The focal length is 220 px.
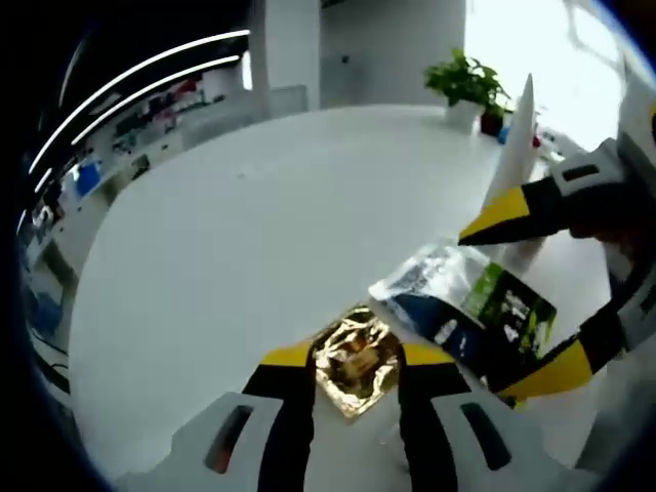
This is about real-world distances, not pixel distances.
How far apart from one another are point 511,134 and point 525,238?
8.8 centimetres

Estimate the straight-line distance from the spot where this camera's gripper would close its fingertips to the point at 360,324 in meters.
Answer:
0.031

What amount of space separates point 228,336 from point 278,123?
0.802 meters

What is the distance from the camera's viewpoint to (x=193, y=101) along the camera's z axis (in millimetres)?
2919

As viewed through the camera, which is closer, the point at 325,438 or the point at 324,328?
the point at 325,438

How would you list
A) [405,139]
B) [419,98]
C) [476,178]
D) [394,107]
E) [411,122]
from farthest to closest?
[419,98] > [394,107] > [411,122] > [405,139] > [476,178]

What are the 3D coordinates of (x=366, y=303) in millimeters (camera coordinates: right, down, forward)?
(13, 40, 166)

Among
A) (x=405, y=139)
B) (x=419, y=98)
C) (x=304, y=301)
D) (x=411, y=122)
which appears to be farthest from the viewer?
(x=419, y=98)

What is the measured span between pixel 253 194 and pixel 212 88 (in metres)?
5.295

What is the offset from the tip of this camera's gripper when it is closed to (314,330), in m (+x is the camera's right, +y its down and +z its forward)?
(-0.023, 0.006, 0.025)

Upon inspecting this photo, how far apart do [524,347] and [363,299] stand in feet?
0.475

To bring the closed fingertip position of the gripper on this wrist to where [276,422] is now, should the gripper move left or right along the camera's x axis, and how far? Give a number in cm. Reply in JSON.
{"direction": "left", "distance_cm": 1.9}

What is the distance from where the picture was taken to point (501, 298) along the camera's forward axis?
0.156 meters

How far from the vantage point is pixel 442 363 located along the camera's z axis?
7.8cm

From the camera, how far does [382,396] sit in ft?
0.378

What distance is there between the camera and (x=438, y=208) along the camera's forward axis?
0.259m

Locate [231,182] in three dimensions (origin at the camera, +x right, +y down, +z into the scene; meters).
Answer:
(-0.206, -0.121, 0.327)

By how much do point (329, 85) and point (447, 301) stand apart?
340.3 cm

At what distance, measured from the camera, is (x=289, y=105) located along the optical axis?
1434mm

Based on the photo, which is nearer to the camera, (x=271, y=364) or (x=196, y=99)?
(x=271, y=364)

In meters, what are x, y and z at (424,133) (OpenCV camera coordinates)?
(0.225, -0.352, 0.551)

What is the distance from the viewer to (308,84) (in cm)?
199.9

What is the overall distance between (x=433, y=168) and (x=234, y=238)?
1.111 ft

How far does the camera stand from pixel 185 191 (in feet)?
1.079

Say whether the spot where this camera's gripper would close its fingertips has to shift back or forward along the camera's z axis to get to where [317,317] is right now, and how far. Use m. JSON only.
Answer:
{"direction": "forward", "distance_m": 0.033}

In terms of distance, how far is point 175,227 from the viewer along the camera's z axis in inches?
9.64

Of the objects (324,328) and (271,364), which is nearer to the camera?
(271,364)
